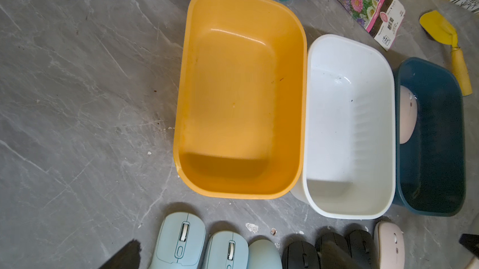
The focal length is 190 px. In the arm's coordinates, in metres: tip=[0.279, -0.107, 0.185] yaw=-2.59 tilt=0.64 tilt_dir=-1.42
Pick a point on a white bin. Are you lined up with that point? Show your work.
White bin: at (346, 182)
Going straight down, the gripper lands at: (192, 199)
Gap right in the picture ≈ 0.270 m
Gap up in the picture ≈ 0.016 m
Picture right, in the arm's axes = (cos(yaw), sin(yaw)) = (cos(-2.59), sin(-2.59)) = (-0.852, -0.524)
Picture up, in the arm's axes = (-sin(yaw), cos(yaw)) = (0.524, -0.852)
Move = gap right * picture right + gap up * picture up = 0.270 * (-0.852, -0.524) + 0.016 * (0.524, -0.852) = (-0.222, -0.155) m
Target = tip + move = (0.279, -0.107) + (-0.222, -0.155) = (0.057, -0.262) m
Length of the move = sqrt((-0.222)^2 + (-0.155)^2) = 0.271 m
Lined up (within 0.02 m)? 0.271 >= 0.02, so no
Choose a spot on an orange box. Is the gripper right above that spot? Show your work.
Orange box: at (240, 117)
Going straight down, the gripper lands at: (192, 199)
Gap right in the picture ≈ 0.070 m
Gap up in the picture ≈ 0.114 m
Picture right, in the arm's axes = (cos(yaw), sin(yaw)) = (cos(-2.59), sin(-2.59)) = (-0.852, -0.524)
Picture up, in the arm's axes = (-sin(yaw), cos(yaw)) = (0.524, -0.852)
Move = gap right * picture right + gap up * picture up = 0.070 * (-0.852, -0.524) + 0.114 * (0.524, -0.852) = (0.000, -0.134) m
Target = tip + move = (0.279, -0.107) + (0.000, -0.134) = (0.279, -0.241) m
Length of the move = sqrt(0.000^2 + (-0.134)^2) = 0.134 m
Lined up (within 0.02 m)? 0.134 >= 0.02, so no
